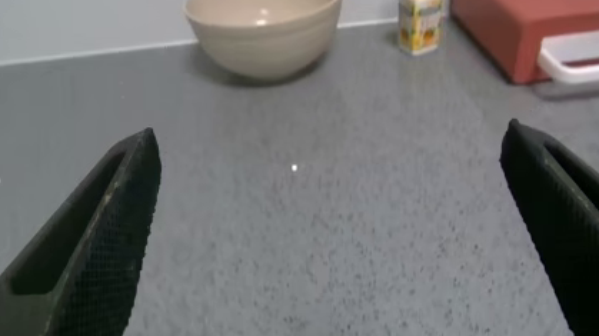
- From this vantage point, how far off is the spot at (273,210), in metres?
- Roughly 0.41 m.
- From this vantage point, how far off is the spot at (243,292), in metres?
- Roughly 0.35 m.
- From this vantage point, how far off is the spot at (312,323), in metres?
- Roughly 0.32 m.
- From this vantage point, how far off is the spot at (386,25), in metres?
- Roughly 0.69 m.
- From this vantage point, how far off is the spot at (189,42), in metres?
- Roughly 0.71 m.
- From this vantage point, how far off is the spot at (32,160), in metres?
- Roughly 0.51 m.
